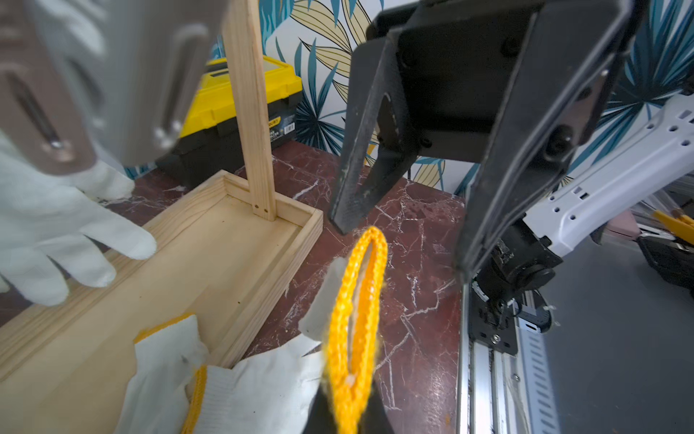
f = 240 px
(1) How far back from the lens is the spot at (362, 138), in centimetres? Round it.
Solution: The depth is 10 centimetres.
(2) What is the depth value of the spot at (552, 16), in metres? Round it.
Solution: 0.08 metres.
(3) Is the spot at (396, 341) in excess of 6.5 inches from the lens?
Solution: yep
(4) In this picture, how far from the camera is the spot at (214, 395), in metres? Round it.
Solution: That's 0.26 metres.
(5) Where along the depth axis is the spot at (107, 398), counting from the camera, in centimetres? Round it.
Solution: Close to 28 centimetres.
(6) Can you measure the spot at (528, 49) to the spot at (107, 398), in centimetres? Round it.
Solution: Estimated: 46 centimetres.
